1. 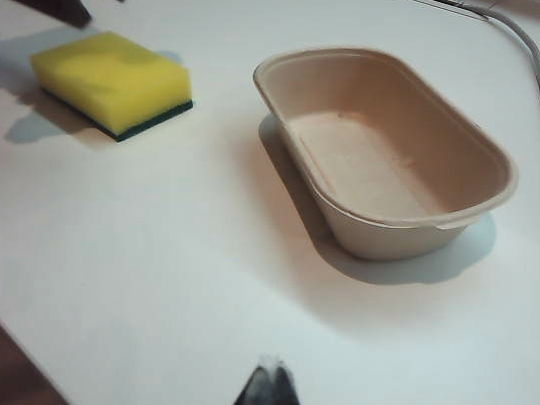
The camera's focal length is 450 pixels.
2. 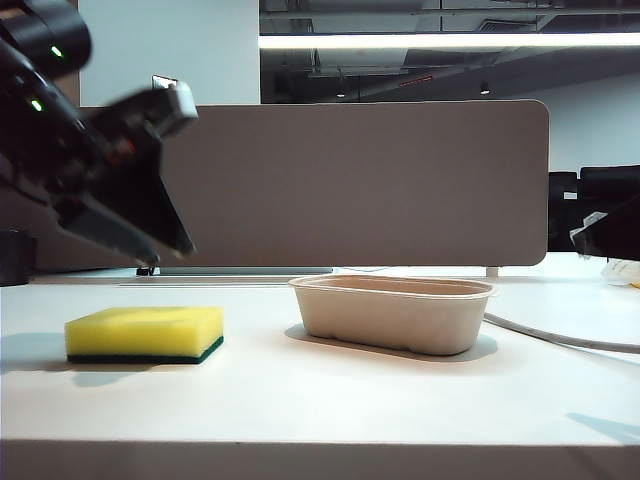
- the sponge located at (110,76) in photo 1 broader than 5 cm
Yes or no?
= Yes.
